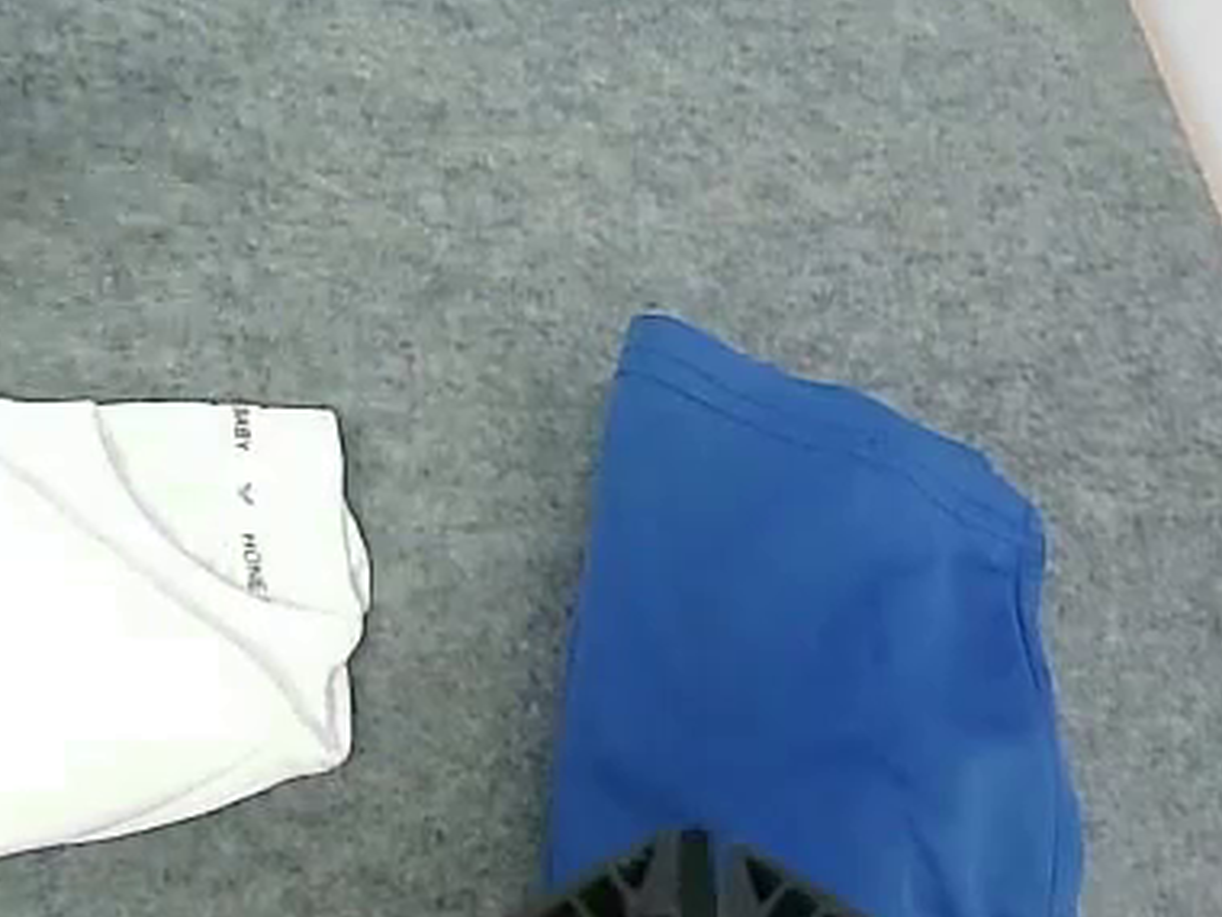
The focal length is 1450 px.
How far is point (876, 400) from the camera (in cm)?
43.8
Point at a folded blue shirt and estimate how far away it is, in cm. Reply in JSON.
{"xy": [821, 638], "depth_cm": 40.0}
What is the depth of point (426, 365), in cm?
40.3
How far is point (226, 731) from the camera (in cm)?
34.1
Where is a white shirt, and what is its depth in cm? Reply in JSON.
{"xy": [46, 622], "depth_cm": 33.2}
